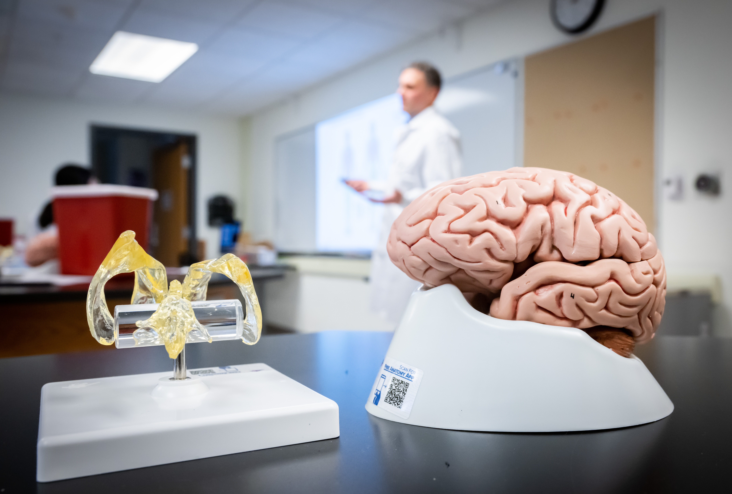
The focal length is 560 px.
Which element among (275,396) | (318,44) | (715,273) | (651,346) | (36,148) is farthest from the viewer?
(36,148)

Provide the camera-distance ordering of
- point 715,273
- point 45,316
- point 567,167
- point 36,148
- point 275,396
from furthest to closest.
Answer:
point 36,148 > point 567,167 > point 715,273 > point 45,316 > point 275,396

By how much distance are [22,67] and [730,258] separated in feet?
19.4

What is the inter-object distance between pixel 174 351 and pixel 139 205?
175cm

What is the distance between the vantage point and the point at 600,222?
59 centimetres

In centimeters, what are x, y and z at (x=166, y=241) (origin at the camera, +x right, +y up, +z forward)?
(-279, 8, 788)

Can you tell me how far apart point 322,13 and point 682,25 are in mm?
2351

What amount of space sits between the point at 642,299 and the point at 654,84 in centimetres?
287

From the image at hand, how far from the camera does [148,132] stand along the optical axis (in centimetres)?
705

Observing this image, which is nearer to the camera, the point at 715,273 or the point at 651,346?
the point at 651,346

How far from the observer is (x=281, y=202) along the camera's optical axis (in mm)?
6816

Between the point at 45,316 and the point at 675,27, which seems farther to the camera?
the point at 675,27

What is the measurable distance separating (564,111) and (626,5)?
654 millimetres

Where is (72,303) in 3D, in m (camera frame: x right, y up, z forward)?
(-0.91, -0.17, 1.74)

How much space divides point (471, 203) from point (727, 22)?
111 inches

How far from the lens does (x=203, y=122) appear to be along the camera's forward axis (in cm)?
743

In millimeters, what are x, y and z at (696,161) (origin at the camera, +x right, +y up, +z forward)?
(1663, 431, 2834)

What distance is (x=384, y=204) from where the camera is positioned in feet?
11.0

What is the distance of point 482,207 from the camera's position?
0.61 meters

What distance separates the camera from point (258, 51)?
4.93 meters

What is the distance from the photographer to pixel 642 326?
624 mm

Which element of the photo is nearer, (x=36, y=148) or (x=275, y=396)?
(x=275, y=396)

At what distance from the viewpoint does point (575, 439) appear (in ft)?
1.78
